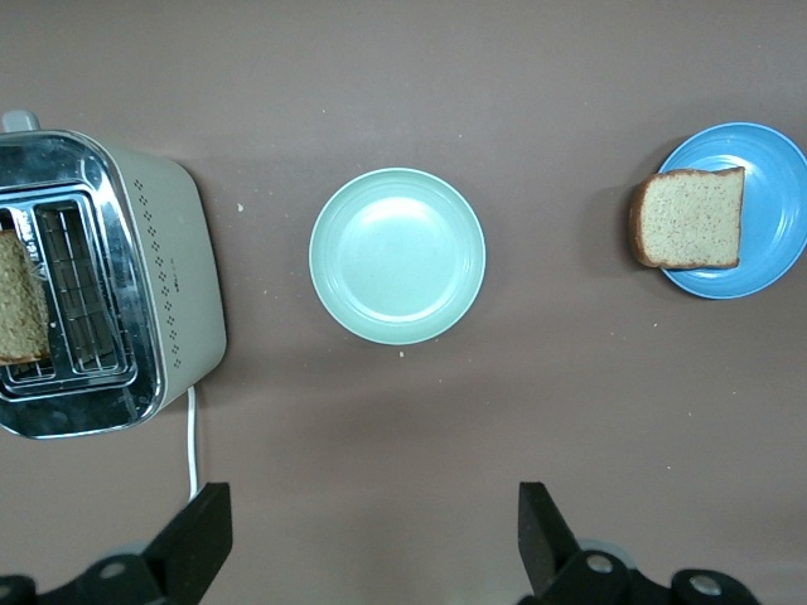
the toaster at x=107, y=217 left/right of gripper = left
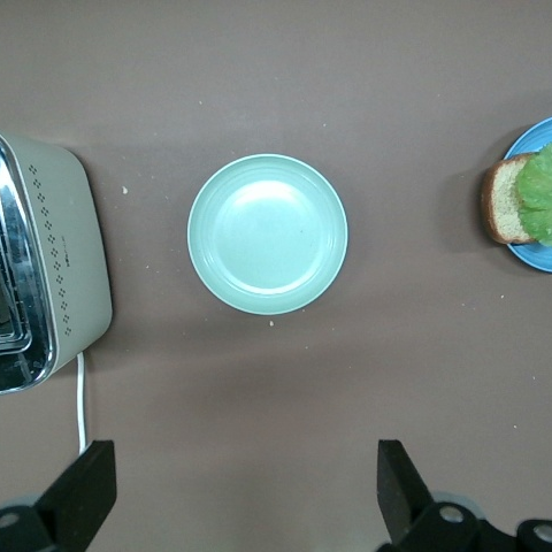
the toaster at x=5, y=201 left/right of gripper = left
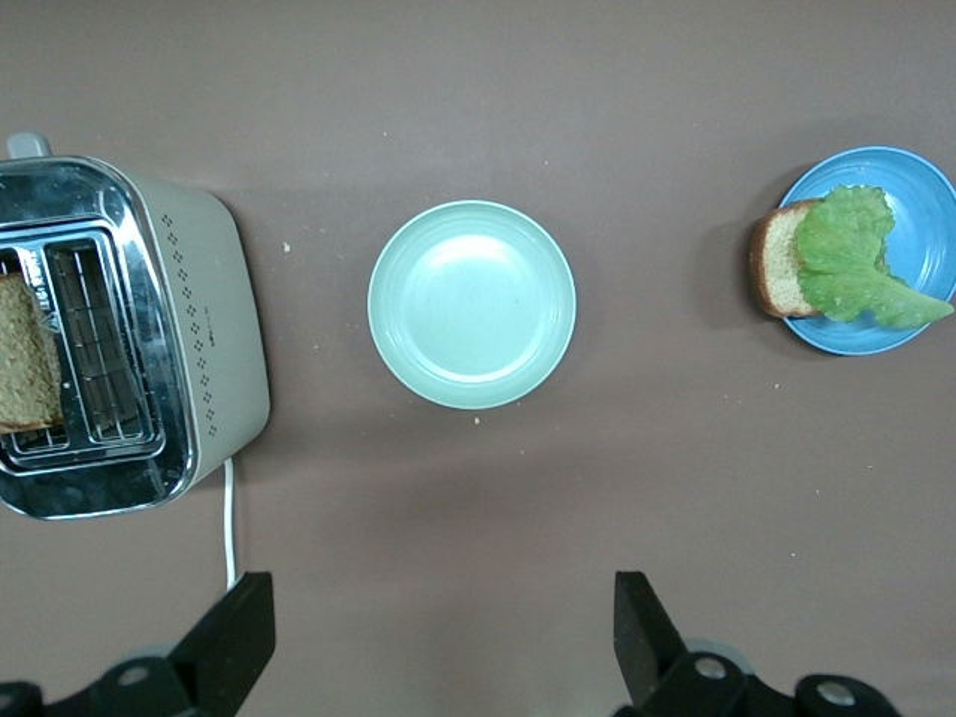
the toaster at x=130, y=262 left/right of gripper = left
